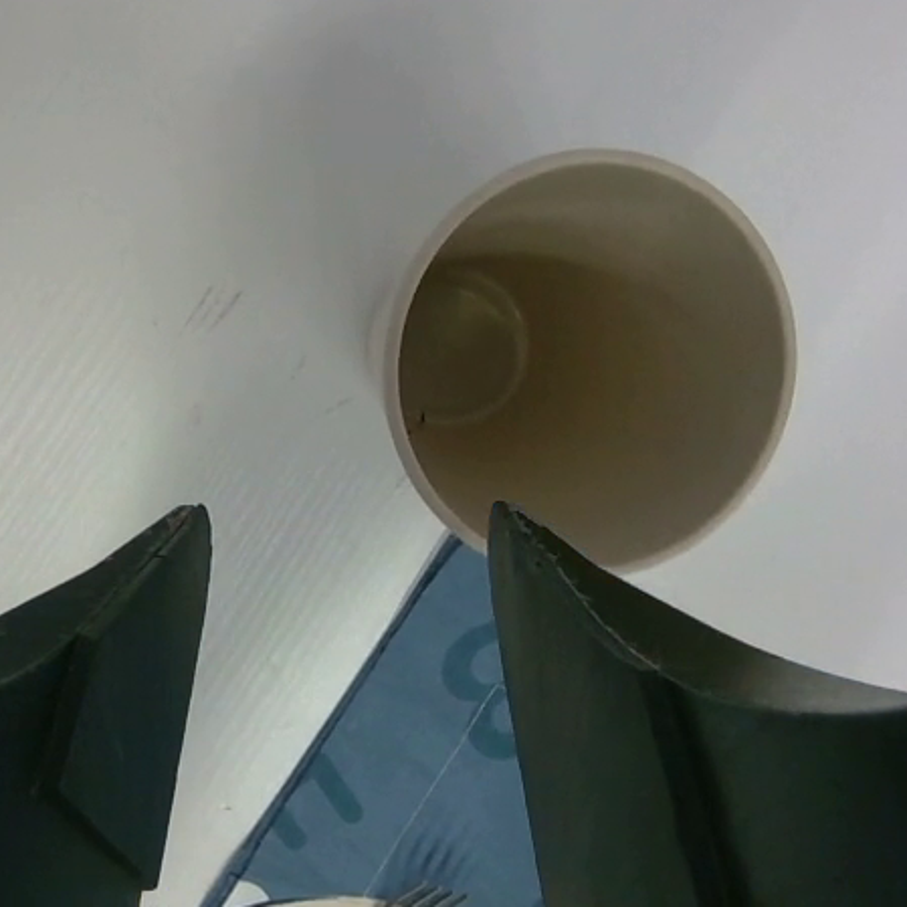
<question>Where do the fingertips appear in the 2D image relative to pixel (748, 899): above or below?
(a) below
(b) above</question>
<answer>b</answer>
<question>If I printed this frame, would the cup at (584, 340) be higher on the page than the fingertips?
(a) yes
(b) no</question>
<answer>a</answer>
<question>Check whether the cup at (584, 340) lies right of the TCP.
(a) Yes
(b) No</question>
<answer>a</answer>
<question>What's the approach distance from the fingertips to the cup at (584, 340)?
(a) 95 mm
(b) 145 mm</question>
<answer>a</answer>
